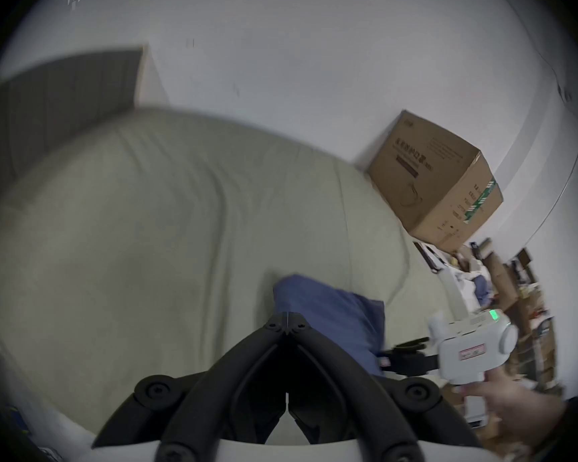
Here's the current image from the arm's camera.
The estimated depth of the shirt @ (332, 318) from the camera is 286 millimetres.
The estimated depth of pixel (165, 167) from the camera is 392 millimetres.
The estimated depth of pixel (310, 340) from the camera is 76 millimetres.
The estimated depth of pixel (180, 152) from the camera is 460 millimetres.
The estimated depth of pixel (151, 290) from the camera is 208 millimetres.
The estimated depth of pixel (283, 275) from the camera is 323 millimetres.
